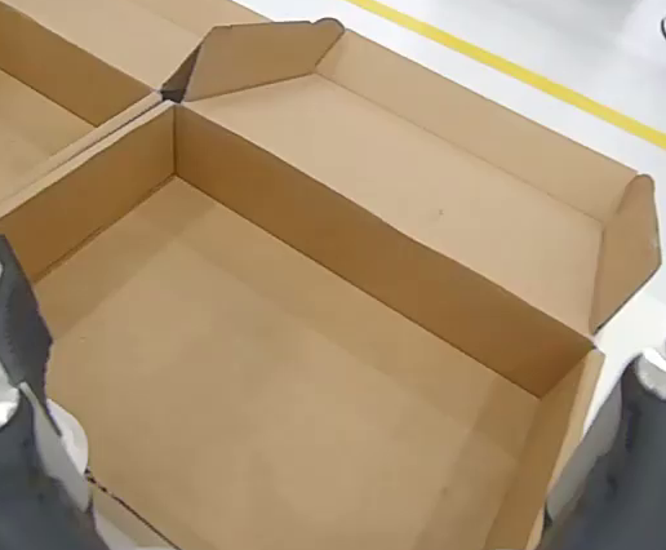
distance pixel (405, 422) and pixel (483, 373)
Give it in inches.
They're about 2.6 in apart.

distance pixel (328, 395) and pixel (422, 389)
Give it in inches.
They're about 2.4 in apart.

distance pixel (442, 458) and pixel (50, 541)
Give it in inches.
They're about 12.8 in apart.

Estimate depth: pixel (328, 395). Give it in inches.
Roughly 15.2 in.

How far back from the lens is pixel (50, 541)? Give it in inches.
Around 2.9 in.

I'd like the distance from the camera to pixel (483, 373). Give it in inches.
16.3 in from the camera.

